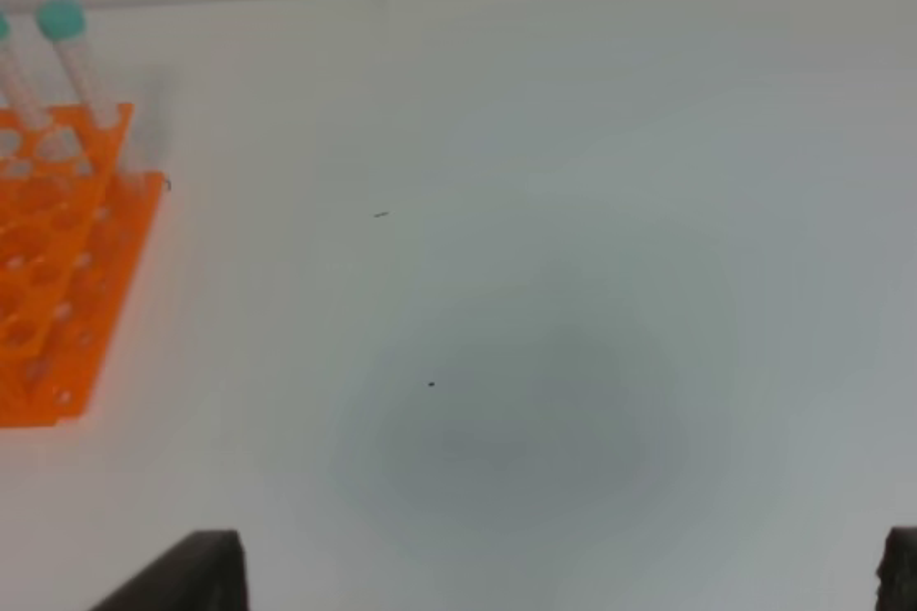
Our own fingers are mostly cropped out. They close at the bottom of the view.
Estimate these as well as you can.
In the gripper's frame of reference, is the test tube located at 60,18 up or down from the jaws' axis, and how much?
38 mm up
For the test tube located at 60,18, what's the left/right correction for the gripper?
216 mm to the left
Looking at this photo, what's the depth of the test tube located at 60,18?
461 mm
